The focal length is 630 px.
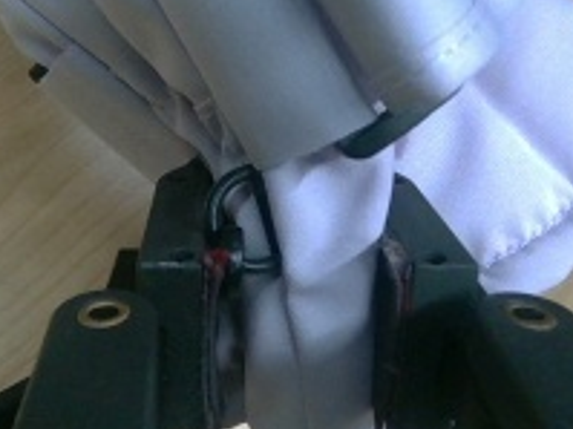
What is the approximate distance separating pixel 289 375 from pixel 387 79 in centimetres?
4.3

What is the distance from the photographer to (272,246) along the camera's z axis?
0.09 metres

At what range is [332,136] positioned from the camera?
7.6cm

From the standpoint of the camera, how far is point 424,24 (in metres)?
0.07

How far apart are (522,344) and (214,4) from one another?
51mm

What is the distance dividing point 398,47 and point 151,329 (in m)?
0.04

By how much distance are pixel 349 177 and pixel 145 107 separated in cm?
3.4

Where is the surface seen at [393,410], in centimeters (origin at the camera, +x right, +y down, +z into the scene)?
(1.4, 2.6, 8.6)

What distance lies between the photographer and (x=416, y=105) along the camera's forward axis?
2.88 inches

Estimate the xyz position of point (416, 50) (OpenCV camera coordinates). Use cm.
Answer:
(1.4, -1.8, 6.9)

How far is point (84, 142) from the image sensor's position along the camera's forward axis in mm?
195

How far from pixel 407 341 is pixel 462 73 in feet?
0.11

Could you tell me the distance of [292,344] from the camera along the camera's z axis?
87 millimetres

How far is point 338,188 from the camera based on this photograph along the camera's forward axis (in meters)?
0.09

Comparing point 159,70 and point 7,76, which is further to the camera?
point 7,76

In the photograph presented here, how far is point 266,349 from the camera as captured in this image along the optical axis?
3.42 inches

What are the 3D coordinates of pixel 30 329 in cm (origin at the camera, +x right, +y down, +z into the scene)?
(-7.0, 3.2, 16.6)

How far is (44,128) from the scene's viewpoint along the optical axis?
191mm

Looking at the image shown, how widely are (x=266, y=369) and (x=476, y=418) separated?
1.09 inches

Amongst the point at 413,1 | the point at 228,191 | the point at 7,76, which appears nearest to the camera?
the point at 413,1

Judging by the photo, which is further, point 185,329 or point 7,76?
point 7,76

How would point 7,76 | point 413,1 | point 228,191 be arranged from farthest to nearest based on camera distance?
point 7,76 → point 228,191 → point 413,1

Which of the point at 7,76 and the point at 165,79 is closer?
the point at 165,79
